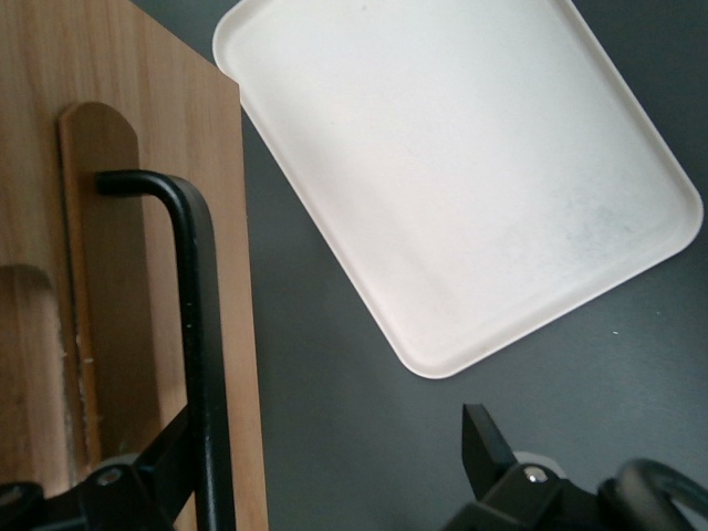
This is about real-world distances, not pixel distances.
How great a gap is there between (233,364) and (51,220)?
4.00 inches

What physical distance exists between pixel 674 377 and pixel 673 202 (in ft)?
0.469

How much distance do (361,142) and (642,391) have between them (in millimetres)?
319

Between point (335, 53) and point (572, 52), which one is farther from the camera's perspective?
point (335, 53)

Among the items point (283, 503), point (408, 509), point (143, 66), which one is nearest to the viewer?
point (143, 66)

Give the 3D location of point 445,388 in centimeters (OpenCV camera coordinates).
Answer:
(7.8, 11.2, 38.7)

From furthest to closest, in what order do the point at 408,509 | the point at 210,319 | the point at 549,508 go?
the point at 408,509 → the point at 210,319 → the point at 549,508

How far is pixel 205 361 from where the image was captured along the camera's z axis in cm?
12.2

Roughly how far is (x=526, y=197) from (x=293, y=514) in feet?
1.251

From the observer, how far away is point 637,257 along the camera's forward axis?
0.343 m

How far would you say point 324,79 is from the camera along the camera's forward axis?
14.95 inches

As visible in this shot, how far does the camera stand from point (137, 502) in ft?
0.281

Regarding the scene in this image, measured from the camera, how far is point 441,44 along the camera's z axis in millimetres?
358

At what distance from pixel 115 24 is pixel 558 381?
384mm

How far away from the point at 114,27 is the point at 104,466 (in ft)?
0.472

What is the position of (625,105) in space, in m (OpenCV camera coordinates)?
(0.211, -0.127, 0.334)

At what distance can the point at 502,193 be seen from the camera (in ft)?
1.179

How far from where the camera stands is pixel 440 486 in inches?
15.61

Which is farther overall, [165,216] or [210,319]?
[165,216]

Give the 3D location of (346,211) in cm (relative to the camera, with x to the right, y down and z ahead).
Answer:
(-1.1, -4.9, 38.7)

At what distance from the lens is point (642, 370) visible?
1.153 feet

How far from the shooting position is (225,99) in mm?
219

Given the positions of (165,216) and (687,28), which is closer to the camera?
(165,216)
